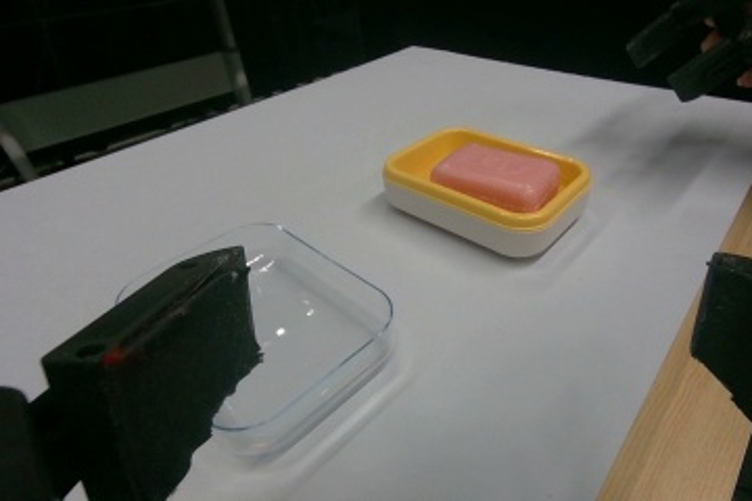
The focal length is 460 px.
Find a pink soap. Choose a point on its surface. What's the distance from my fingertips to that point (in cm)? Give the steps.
Where the fingertips would meet: at (469, 280), depth ≈ 11.4 cm
Pink soap: at (508, 178), depth ≈ 29.0 cm
Forward = object depth - fingertip depth = 29.0 - 11.4 = 17.6 cm
Right of the fingertips ≈ 4.0 cm
Down from the fingertips ≈ -5.4 cm
Distance = √(forward² + right² + down²) = √(17.6² + 4.0² + (-5.4)²) = 18.8 cm
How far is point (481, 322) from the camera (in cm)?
25.0
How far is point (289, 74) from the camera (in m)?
2.248
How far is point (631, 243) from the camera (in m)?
0.300
